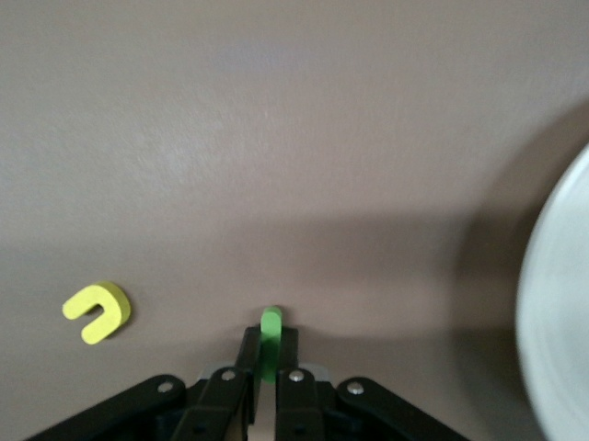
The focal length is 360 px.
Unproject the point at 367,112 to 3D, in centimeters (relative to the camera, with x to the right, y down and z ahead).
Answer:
(3.0, -4.7, 15.3)

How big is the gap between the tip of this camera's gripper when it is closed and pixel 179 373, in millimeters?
46

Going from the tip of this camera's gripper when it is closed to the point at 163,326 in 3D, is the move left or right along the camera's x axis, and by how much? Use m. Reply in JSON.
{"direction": "left", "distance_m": 0.051}

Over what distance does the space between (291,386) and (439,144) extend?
11.3 cm

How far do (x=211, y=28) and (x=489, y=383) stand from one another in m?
0.199

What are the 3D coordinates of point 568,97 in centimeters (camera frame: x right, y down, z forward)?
(11.3, -5.2, 14.7)

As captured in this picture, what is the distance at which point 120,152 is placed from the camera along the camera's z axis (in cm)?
16.0

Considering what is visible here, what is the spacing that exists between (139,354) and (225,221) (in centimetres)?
7.6

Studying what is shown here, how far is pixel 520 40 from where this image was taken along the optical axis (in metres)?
0.146

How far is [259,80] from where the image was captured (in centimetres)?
15.4

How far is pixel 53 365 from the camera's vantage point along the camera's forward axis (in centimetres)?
17.0

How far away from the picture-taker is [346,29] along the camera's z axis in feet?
0.493

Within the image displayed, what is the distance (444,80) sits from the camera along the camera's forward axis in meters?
0.150

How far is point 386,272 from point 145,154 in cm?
12.0

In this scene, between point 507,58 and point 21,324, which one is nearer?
point 507,58

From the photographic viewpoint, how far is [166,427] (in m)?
0.105

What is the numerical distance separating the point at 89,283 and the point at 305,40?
14.7 centimetres

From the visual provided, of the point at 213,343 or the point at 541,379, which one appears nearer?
the point at 541,379

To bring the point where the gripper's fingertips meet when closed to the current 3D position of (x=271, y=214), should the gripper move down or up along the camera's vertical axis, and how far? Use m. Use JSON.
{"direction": "up", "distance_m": 0.063}

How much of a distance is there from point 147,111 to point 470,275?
160mm

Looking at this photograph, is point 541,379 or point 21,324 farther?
point 21,324

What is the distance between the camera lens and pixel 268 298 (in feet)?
0.530

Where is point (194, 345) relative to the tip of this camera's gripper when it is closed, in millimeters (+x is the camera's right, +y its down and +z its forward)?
(-37, -2, 1)

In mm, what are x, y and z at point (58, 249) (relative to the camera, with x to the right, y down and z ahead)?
(-112, 13, 165)

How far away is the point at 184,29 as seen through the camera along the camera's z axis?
0.506ft
